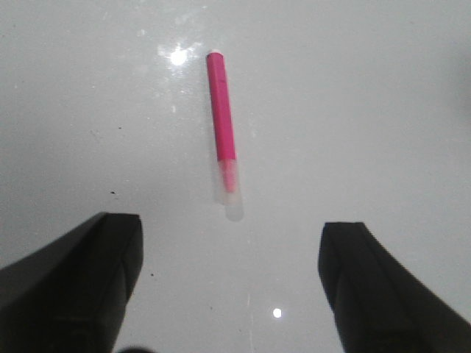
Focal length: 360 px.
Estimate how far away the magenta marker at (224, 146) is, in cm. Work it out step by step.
Actual size ≈ 13.0 cm
Edges: (213, 50), (232, 203)
Apparent size = √((232 - 213)² + (203 - 50)²) = 154 px
Distance = focal length × actual size / apparent size = 360 × 13.0 / 154 = 30.4 cm
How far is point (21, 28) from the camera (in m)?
0.328
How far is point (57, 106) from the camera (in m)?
0.311
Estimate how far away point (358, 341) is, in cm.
7.8
